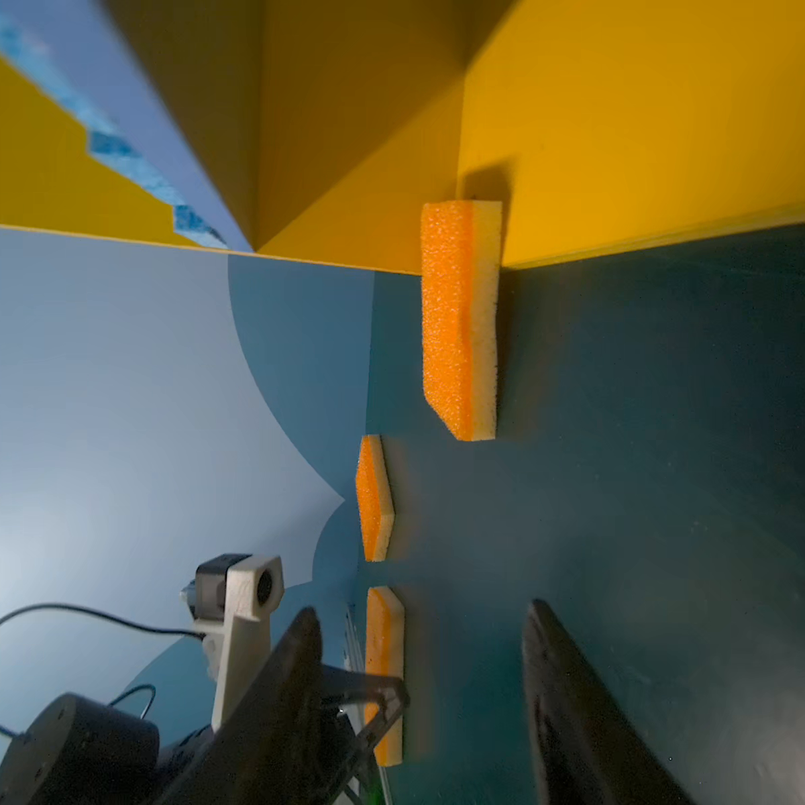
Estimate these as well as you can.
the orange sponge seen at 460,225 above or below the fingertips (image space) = above
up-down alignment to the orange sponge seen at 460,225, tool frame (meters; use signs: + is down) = -0.047
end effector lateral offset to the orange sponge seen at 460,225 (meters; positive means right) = +0.027
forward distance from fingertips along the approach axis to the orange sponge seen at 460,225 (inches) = 6.6
